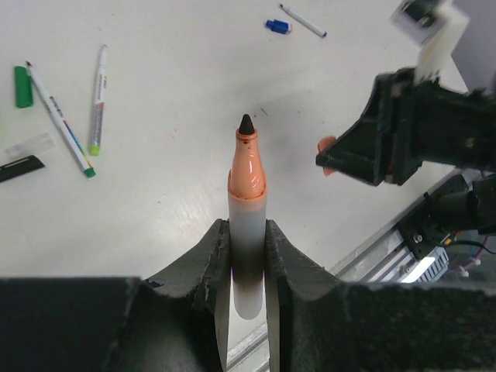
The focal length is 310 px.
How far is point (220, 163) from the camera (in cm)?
37.7
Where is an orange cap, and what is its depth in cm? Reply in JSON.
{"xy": [328, 142], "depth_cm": 35.1}
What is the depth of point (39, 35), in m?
0.321
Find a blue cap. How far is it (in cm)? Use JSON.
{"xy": [277, 26], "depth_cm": 44.3}
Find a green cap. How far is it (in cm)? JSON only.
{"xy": [23, 86], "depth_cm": 29.9}
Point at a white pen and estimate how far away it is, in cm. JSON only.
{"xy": [302, 20], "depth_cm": 47.2}
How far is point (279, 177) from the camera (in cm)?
40.7
